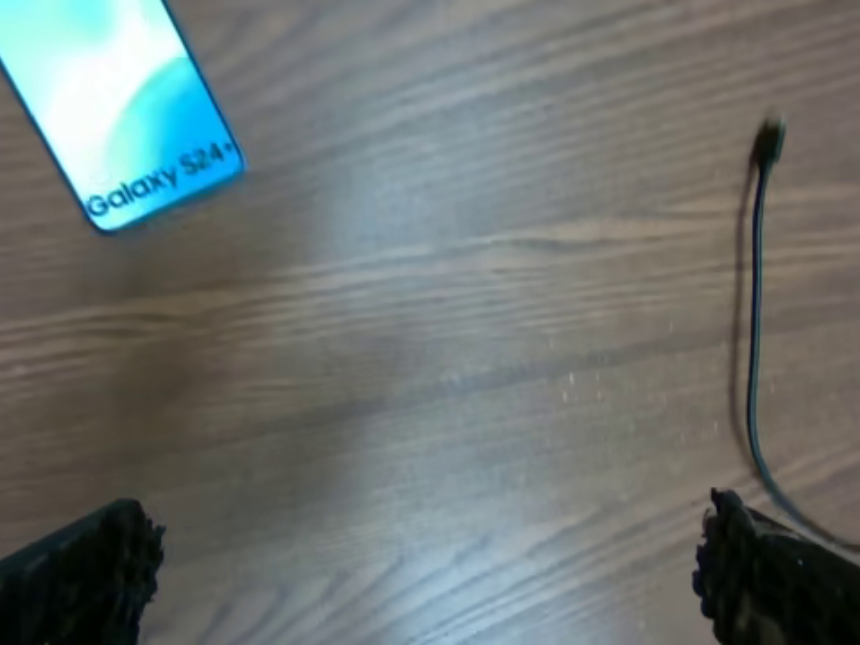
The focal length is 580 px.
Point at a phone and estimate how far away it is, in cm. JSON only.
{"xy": [103, 99], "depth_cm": 25.4}
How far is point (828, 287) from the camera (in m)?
0.345
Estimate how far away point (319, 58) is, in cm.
27.7
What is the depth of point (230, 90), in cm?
27.1
